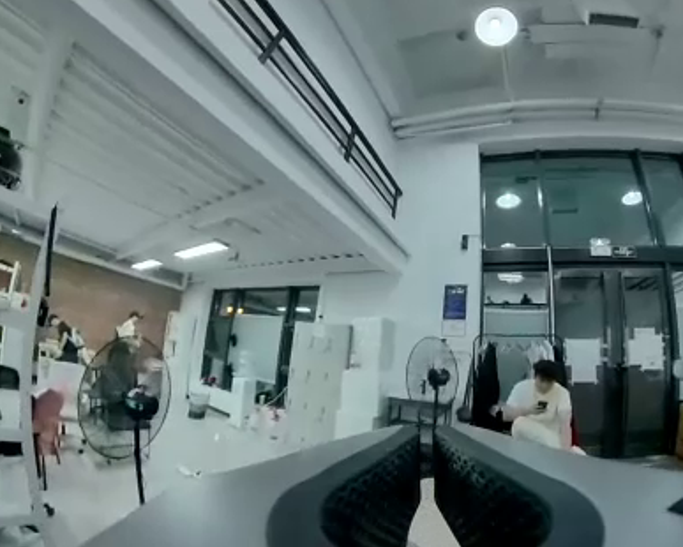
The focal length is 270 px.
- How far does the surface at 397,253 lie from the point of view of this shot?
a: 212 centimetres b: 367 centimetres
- b: 367 centimetres
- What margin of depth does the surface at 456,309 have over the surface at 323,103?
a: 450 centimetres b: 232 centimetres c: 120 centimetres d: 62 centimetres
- d: 62 centimetres
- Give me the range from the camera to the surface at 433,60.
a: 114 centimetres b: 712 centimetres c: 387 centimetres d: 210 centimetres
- c: 387 centimetres
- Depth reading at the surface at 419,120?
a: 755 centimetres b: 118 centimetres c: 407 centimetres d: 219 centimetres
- c: 407 centimetres
